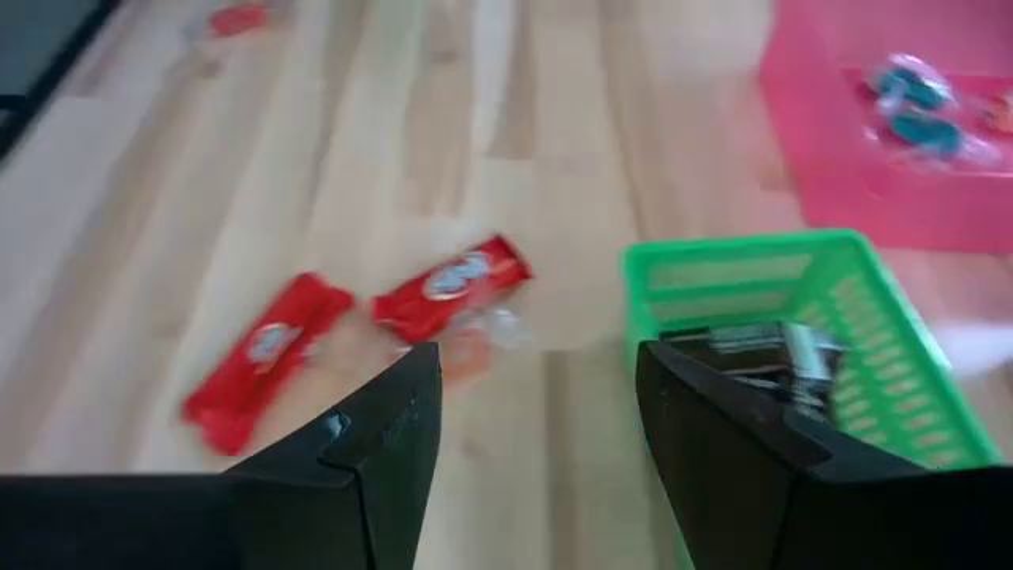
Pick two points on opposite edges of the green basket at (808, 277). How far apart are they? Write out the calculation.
Actual span ≈ 12.6 cm
Edges: (624, 260), (946, 368)
Apparent span = √((946 − 624)² + (368 − 260)²) = 340 px
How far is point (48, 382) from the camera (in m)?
0.235
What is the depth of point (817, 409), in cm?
21.4
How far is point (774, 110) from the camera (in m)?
0.343
